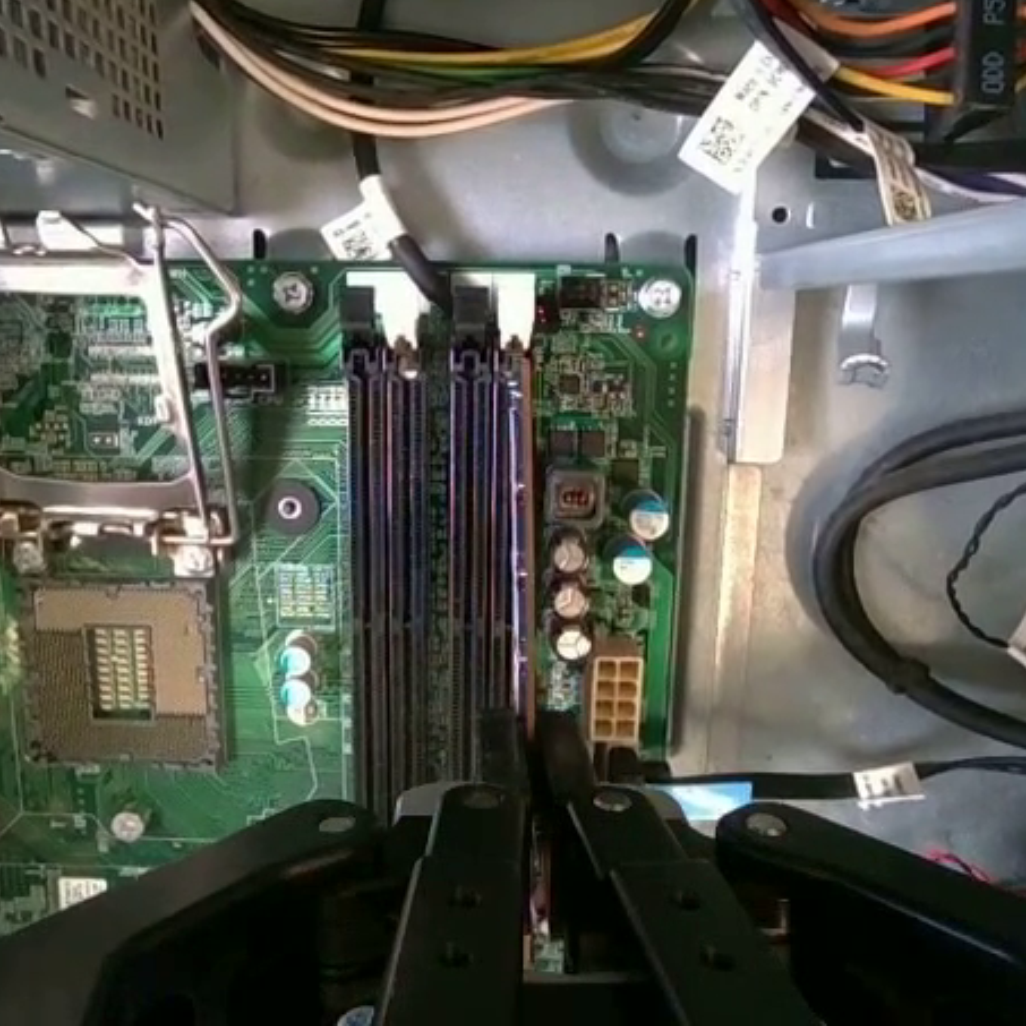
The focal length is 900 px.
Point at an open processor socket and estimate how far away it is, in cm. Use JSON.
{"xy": [114, 664], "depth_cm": 19.2}
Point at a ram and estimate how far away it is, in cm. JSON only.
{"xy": [531, 621], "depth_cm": 17.4}
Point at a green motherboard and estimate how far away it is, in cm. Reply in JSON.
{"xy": [14, 392], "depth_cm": 18.0}
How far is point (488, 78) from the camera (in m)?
0.167
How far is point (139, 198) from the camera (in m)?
0.144
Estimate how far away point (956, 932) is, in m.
0.087
